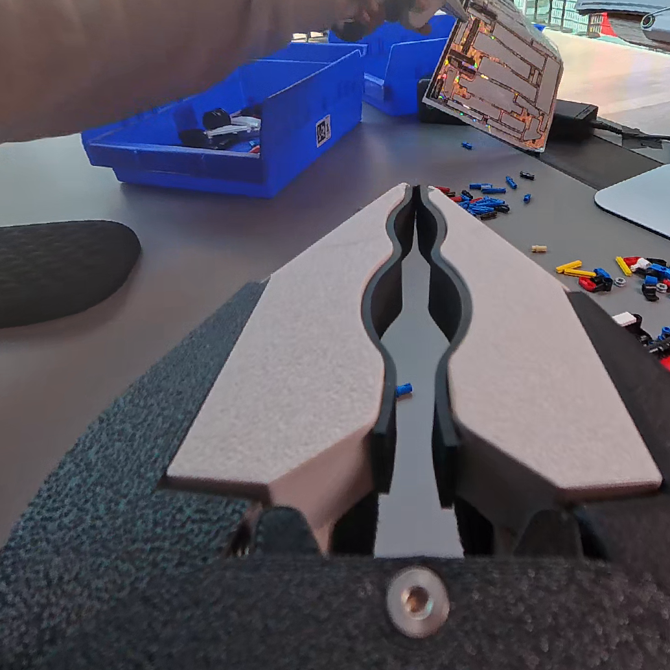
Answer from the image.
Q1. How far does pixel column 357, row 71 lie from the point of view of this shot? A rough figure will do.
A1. about 64 cm

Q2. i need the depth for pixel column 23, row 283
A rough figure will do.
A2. about 42 cm

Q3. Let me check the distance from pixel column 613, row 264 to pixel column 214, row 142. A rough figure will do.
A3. about 49 cm

